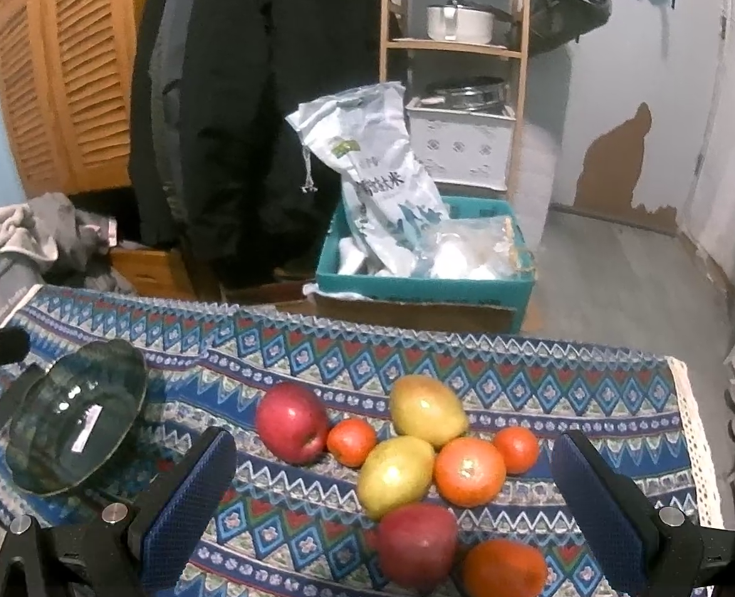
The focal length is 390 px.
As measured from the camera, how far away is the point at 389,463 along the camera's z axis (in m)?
0.291

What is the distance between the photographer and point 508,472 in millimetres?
312

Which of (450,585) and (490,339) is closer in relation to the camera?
(450,585)

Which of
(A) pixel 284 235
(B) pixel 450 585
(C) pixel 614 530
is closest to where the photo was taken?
(C) pixel 614 530

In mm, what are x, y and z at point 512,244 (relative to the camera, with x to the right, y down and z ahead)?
(213, -82, 543)

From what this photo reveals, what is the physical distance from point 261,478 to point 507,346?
0.999ft

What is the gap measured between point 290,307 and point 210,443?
769 millimetres

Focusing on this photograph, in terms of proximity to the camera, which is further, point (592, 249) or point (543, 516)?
point (592, 249)

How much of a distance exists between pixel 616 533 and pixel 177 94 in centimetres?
79.2

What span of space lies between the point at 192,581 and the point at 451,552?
0.222 m

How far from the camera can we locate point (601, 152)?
4.357 ft

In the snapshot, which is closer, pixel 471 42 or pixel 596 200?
pixel 471 42

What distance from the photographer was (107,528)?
58mm

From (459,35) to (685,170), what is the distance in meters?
1.330

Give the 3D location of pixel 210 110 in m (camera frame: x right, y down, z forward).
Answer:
(-0.271, -0.323, 0.568)

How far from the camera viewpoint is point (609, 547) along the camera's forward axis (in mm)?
61

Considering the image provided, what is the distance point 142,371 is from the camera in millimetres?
389

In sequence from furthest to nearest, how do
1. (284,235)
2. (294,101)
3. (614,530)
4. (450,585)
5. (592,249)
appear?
(592,249), (284,235), (294,101), (450,585), (614,530)

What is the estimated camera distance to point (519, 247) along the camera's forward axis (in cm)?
61.8

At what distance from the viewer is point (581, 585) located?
224 mm

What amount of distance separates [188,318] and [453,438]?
391mm

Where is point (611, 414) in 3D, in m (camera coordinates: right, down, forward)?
(0.270, 0.126, 0.354)

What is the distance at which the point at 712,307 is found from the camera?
3.310ft
